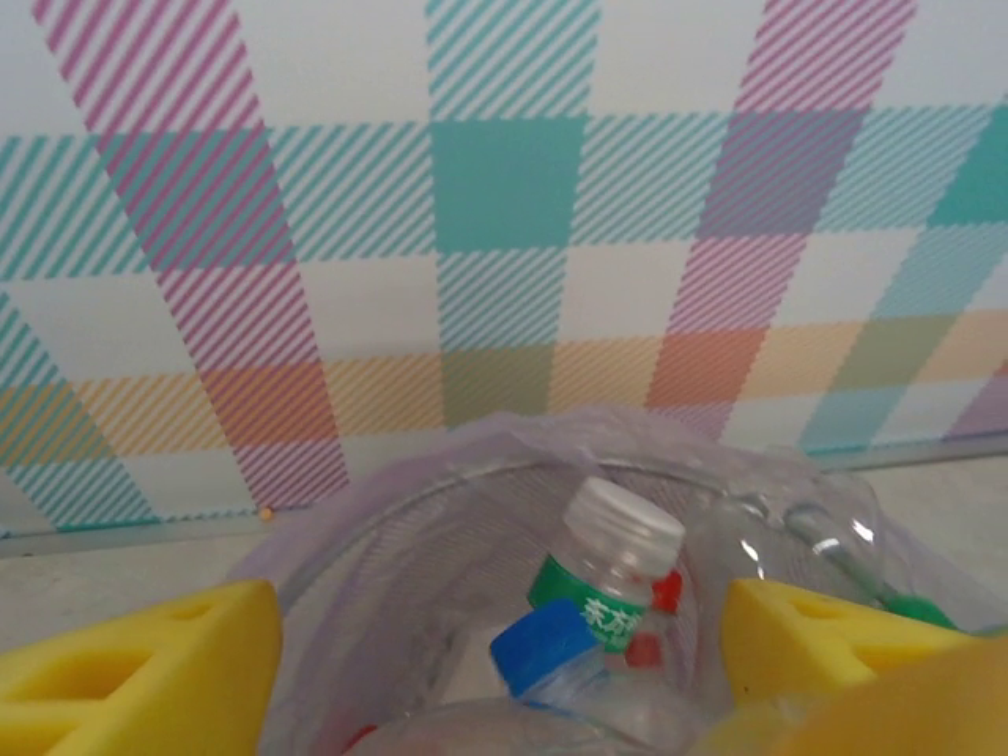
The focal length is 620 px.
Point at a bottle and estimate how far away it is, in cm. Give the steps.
Location: (618, 544)
Edges: (558, 535), (651, 589)
Span in the image = sqrt((651 - 558)^2 + (589 - 535)^2) = 108 px
Real span: about 3.6 cm
Distance = focal length * real span / span in the image = 620 * 3.6 / 108 = 20.7 cm
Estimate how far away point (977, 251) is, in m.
0.465
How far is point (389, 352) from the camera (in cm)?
45.3
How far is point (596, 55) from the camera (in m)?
0.322
